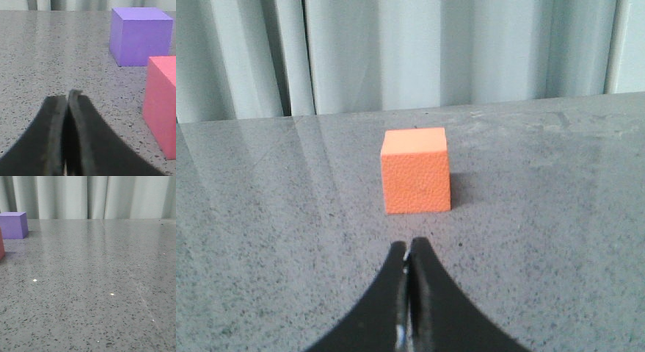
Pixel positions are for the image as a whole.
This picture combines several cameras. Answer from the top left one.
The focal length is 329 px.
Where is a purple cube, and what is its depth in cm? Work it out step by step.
Position in the image: (140, 35)
Endpoints: (110, 36), (171, 36)
Apparent size = 171 - 110 = 61 px
Real size ≈ 7.8 cm
Depth = focal length · real size / apparent size = 329 · 7.8 / 61 = 42.1 cm
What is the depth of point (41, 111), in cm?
10.6
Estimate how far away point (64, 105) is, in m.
0.110
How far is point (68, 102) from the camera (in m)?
0.116
